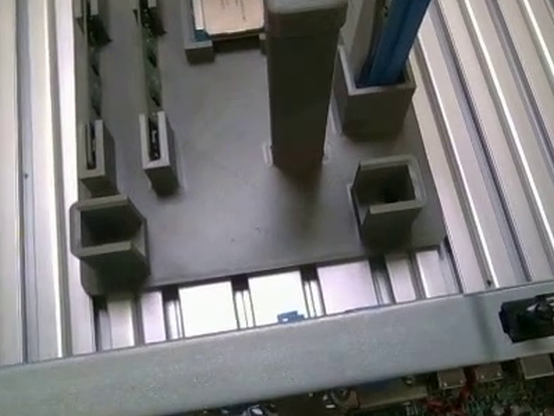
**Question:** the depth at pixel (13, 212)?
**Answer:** Pixel (13, 212) lies at roughly 32.3 centimetres from the camera.

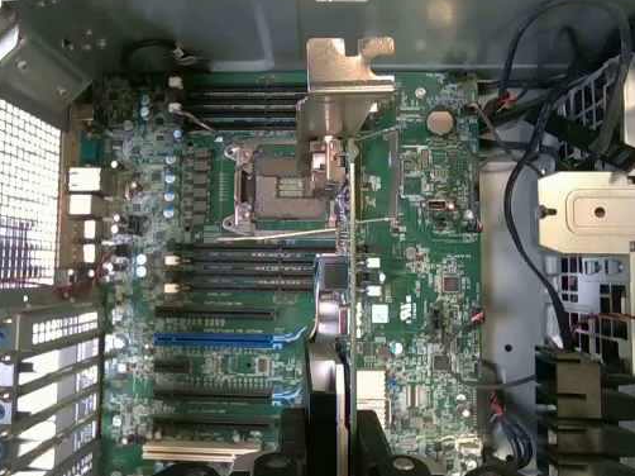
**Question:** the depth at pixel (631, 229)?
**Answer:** Pixel (631, 229) lies at roughly 28.8 centimetres from the camera.

